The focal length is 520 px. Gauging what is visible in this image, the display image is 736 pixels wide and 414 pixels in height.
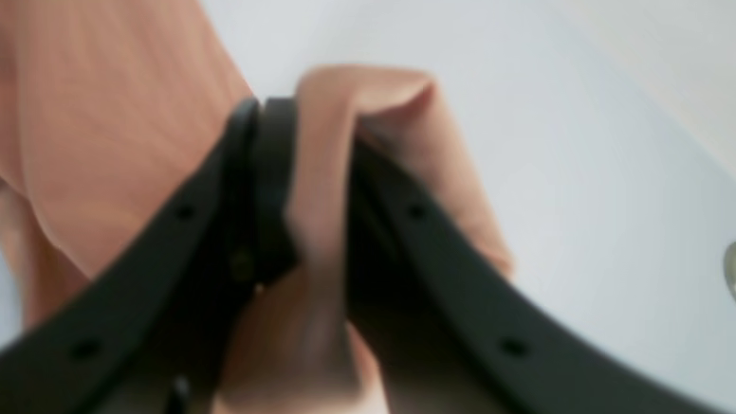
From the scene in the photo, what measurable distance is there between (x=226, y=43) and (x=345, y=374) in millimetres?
305

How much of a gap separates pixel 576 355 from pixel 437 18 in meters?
0.417

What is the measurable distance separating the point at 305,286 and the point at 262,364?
0.016 metres

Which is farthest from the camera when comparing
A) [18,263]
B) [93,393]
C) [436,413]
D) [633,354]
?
[633,354]

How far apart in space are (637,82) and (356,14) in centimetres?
29.8

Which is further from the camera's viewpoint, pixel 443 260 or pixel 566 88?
pixel 566 88

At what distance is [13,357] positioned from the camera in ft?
0.173

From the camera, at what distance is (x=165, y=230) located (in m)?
0.077

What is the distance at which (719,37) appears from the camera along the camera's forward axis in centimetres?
50.9

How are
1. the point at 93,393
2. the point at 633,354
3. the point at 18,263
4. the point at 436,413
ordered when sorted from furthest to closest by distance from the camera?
the point at 633,354 > the point at 18,263 > the point at 436,413 > the point at 93,393

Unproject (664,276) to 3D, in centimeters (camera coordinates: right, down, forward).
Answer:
(24.5, 5.6, 47.5)

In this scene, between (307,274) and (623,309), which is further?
(623,309)

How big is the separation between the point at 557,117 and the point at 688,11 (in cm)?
17.1

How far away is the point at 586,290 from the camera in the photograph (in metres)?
0.434

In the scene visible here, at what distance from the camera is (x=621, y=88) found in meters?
0.517

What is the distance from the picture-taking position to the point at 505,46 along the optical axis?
46.5cm

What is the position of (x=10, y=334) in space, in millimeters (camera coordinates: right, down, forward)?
(-184, 67, 253)

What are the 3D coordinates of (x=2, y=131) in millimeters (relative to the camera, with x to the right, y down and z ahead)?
(-182, -37, 236)

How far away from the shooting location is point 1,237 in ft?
0.812

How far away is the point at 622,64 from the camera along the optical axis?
0.527 metres

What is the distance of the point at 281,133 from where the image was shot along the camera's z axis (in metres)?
0.097

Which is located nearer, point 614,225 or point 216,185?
point 216,185

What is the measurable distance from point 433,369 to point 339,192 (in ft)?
0.115
